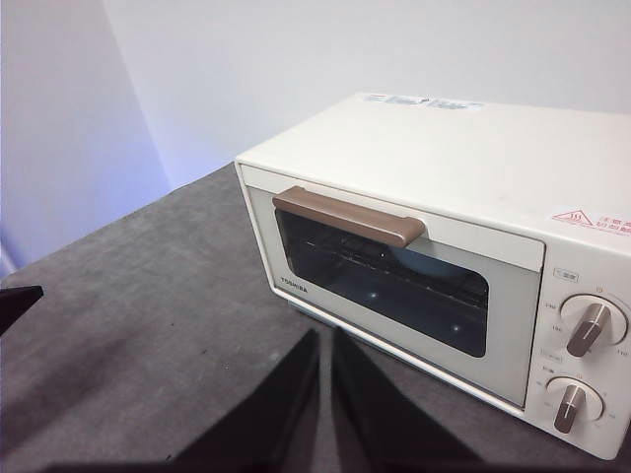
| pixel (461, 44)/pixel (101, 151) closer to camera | Pixel (461, 44). |
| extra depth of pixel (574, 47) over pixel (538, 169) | 9 inches. |
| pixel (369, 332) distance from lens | 18 inches. |
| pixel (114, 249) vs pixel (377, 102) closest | Pixel (377, 102). |
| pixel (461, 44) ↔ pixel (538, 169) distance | 15 inches. |
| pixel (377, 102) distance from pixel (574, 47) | 11 inches. |
